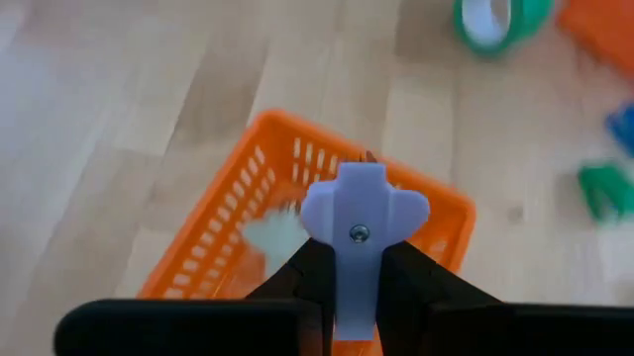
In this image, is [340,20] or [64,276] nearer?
[64,276]

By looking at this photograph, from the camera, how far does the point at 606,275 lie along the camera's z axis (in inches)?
7.68

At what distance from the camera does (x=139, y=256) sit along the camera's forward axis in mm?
187

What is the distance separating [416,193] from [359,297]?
0.033 m

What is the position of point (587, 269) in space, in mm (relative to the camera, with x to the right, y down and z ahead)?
(165, 55, 196)

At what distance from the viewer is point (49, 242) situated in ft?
0.615

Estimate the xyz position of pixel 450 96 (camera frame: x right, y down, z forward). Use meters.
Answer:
(0.095, -0.062, 0.234)

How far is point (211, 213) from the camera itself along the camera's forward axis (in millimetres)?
146

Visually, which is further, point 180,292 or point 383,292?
point 180,292

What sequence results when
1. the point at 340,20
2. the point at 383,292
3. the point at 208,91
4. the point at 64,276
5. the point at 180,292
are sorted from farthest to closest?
the point at 340,20, the point at 208,91, the point at 64,276, the point at 180,292, the point at 383,292

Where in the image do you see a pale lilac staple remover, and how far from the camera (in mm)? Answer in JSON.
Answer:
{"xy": [362, 222], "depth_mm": 85}

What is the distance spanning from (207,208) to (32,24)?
9.26 inches

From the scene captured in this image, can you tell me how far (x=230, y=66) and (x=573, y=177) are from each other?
0.252 metres

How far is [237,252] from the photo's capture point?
18.4 centimetres

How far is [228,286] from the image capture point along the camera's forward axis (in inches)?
7.16

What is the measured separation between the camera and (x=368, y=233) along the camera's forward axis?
3.36 inches

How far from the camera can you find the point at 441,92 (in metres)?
0.234

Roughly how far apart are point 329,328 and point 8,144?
25.2 centimetres
